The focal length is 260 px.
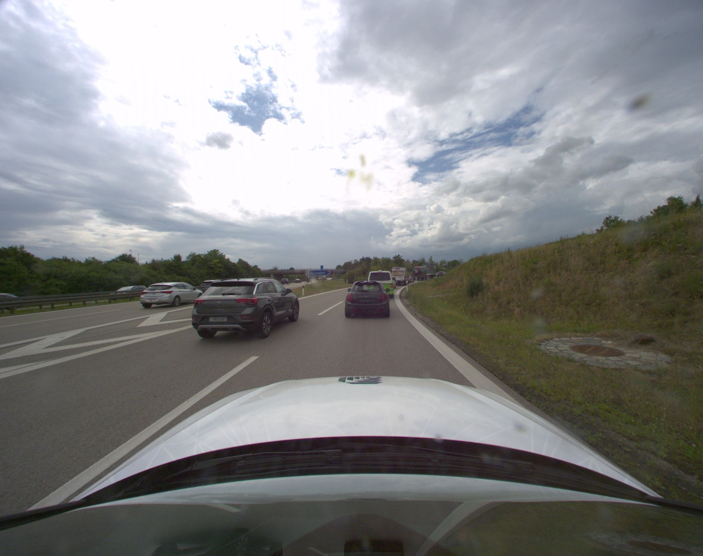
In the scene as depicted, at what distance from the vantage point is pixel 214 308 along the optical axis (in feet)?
18.2

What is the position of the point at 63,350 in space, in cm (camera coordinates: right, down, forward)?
(-659, 163, 591)

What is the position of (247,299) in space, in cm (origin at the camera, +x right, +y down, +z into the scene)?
(-248, 52, 598)

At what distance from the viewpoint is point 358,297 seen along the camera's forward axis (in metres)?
9.90

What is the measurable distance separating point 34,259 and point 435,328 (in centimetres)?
5171

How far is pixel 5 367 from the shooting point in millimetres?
4683

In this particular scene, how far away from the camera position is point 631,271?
794 cm

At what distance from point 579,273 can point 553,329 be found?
178 inches

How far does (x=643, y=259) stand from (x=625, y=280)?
101 centimetres

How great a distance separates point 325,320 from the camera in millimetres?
9452

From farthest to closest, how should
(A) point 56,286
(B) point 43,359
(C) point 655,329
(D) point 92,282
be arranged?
(D) point 92,282, (A) point 56,286, (C) point 655,329, (B) point 43,359

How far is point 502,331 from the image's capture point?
6.78 m

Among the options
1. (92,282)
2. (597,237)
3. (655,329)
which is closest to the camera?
(655,329)

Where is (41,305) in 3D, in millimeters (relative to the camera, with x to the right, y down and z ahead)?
(-18058, 1632, 15063)

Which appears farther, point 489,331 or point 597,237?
point 597,237

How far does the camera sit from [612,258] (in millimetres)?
9177

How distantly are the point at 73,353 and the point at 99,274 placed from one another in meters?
47.4

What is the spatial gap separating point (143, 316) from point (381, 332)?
1061 centimetres

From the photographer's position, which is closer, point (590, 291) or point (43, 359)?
point (43, 359)

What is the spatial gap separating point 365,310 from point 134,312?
11935mm

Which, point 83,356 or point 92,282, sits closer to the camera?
point 83,356

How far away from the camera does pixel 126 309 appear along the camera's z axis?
1358 centimetres

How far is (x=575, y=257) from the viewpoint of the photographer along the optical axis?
36.7ft
